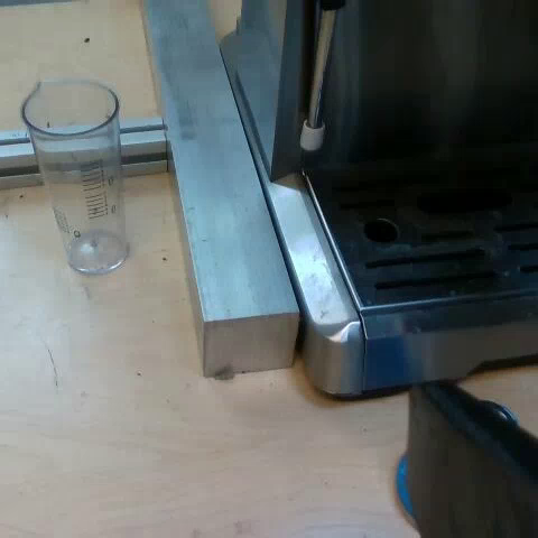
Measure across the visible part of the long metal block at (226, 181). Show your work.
Actual size ≈ 5.1 cm
Endpoints: (176, 190), (257, 176)
Apparent size = √((257 − 176)² + (190 − 176)²) = 82 px
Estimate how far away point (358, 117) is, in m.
0.385
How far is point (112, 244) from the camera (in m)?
0.425
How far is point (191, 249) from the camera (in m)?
0.383
